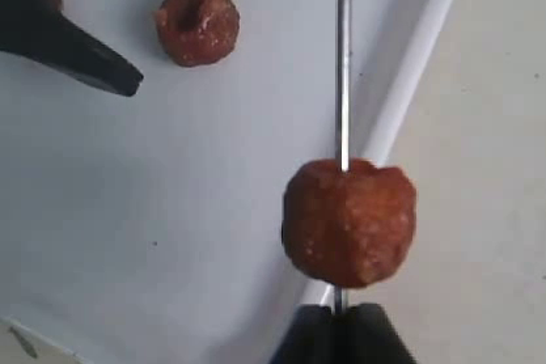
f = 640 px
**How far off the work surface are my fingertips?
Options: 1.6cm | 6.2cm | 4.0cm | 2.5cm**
6.2cm

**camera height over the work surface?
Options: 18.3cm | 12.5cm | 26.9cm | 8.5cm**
18.3cm

